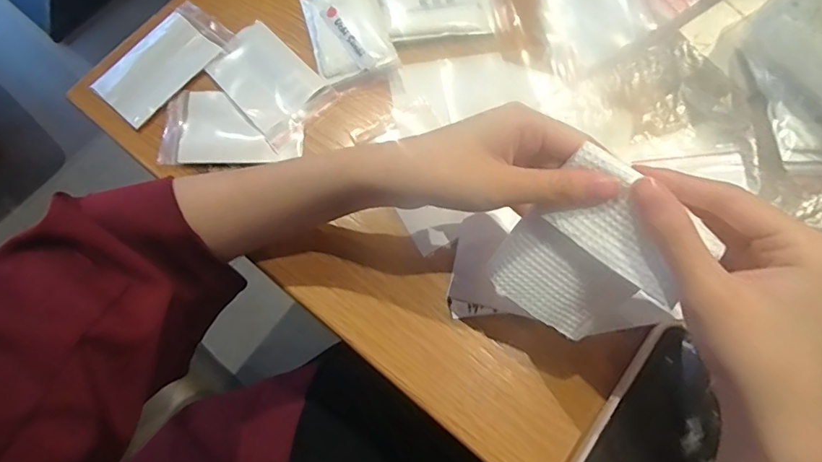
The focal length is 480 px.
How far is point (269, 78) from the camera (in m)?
0.40
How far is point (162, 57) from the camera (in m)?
0.41
